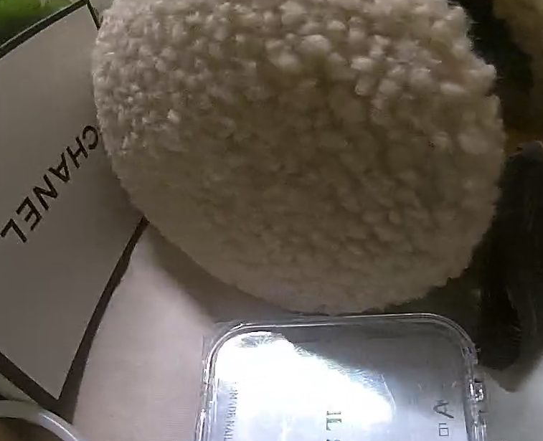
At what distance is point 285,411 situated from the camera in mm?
96

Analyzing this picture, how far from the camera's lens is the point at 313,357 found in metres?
0.104

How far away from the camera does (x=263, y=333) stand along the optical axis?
112 mm

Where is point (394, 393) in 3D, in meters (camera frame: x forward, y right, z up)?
(0.094, 0.028, -0.040)

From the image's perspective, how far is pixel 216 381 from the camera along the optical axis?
0.347ft

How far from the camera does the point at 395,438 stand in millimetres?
86

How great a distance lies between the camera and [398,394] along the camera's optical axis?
9.3cm

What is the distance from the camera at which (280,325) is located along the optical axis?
113mm

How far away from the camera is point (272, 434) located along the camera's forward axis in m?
0.092

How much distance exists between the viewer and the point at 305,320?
0.112 m

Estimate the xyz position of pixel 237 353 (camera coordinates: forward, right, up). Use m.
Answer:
(0.110, -0.009, -0.034)

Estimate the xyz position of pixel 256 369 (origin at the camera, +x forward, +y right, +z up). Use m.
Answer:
(0.105, -0.004, -0.037)
